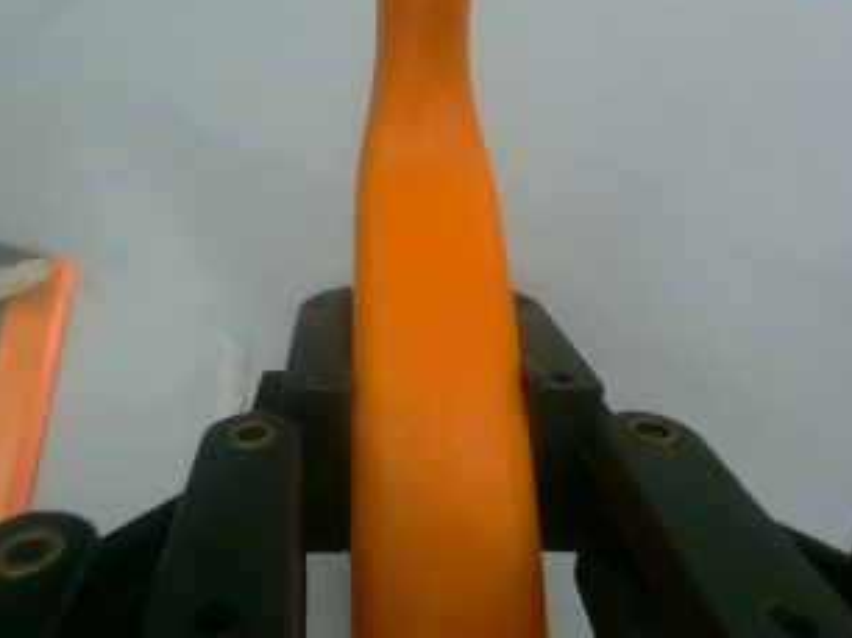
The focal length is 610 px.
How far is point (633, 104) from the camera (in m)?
0.198
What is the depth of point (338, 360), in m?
0.084
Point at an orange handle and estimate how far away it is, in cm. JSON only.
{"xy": [446, 516], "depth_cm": 7.2}
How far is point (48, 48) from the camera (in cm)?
25.5
